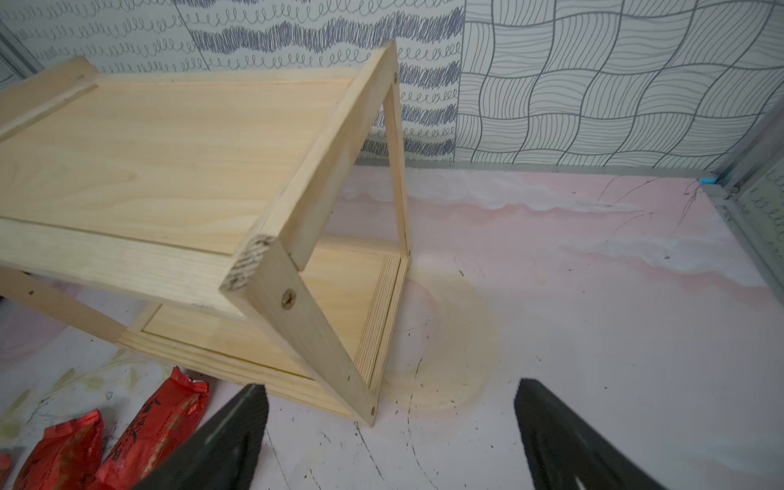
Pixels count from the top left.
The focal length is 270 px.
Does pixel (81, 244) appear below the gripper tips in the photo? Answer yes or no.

no

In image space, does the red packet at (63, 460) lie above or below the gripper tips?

below

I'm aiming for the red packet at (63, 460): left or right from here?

left

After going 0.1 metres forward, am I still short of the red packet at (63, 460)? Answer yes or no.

no

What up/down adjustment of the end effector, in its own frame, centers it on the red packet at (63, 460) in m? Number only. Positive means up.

-0.180

